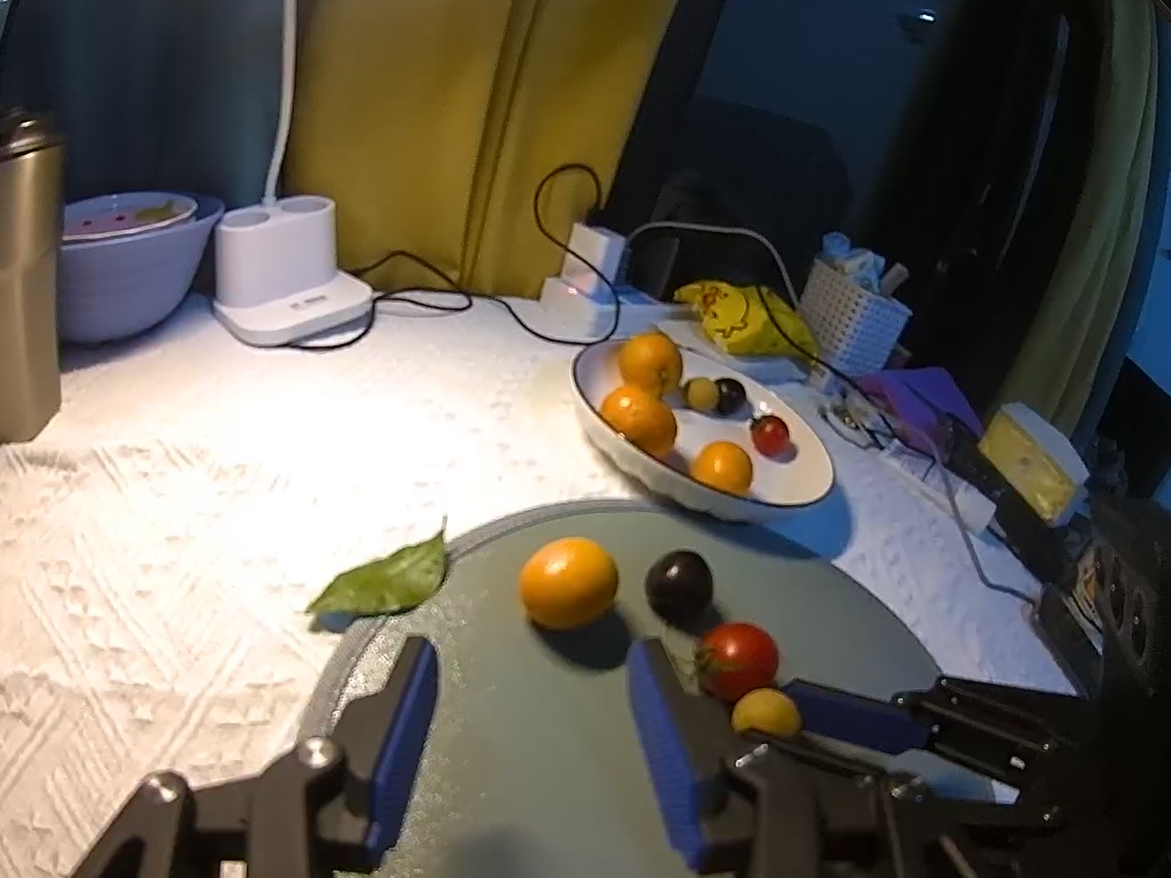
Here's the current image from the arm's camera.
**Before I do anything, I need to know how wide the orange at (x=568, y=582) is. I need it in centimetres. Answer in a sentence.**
The orange at (x=568, y=582) has a width of 3.7 cm.

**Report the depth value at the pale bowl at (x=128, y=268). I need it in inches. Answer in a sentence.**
Relative to the camera, the pale bowl at (x=128, y=268) sits at a depth of 8.7 in.

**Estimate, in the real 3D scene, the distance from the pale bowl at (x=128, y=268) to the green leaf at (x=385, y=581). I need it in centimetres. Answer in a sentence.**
The distance separating the pale bowl at (x=128, y=268) and the green leaf at (x=385, y=581) is roughly 24.5 cm.

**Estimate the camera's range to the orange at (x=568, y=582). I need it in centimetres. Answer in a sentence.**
The camera sees the orange at (x=568, y=582) at a depth of 18.2 cm.

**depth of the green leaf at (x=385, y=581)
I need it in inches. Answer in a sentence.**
The camera sees the green leaf at (x=385, y=581) at a depth of 7.7 in.

